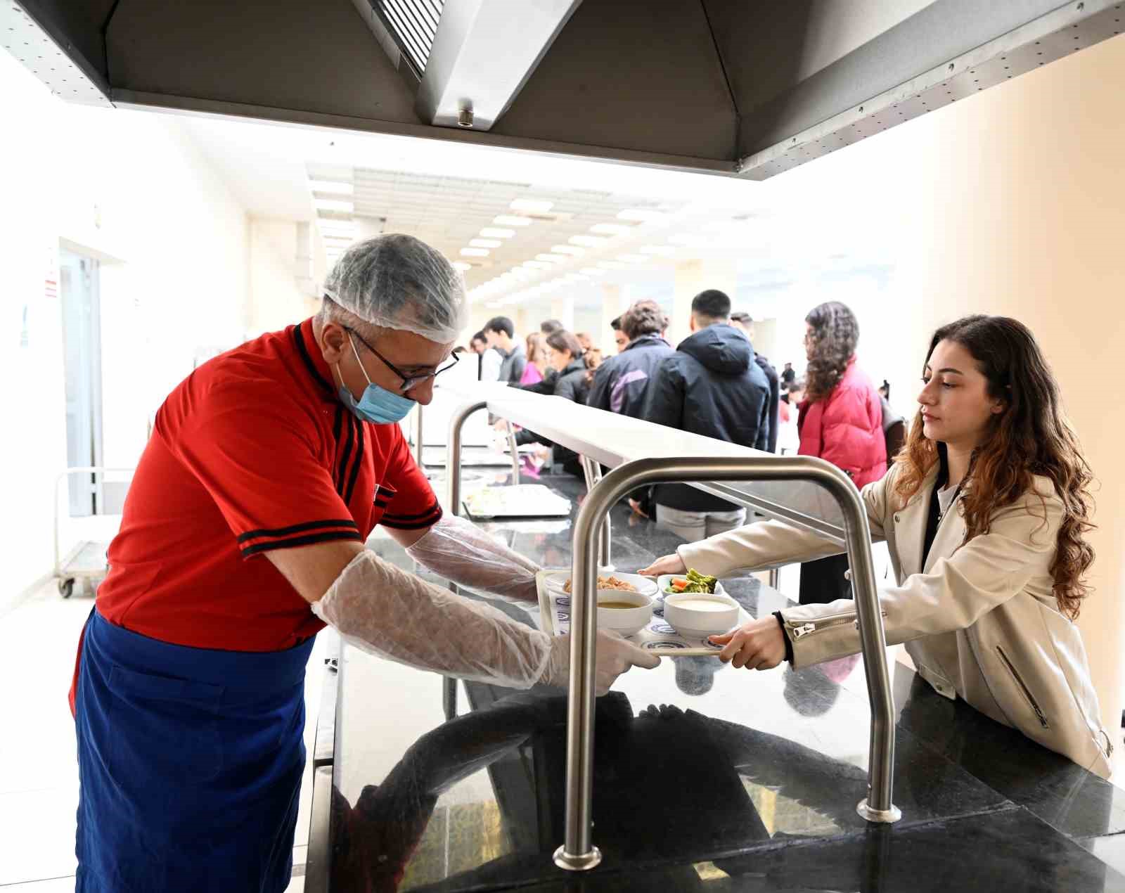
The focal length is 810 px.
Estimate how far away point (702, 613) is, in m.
1.16
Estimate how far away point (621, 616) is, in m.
1.15
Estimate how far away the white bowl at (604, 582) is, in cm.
139.6
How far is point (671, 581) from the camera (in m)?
1.40
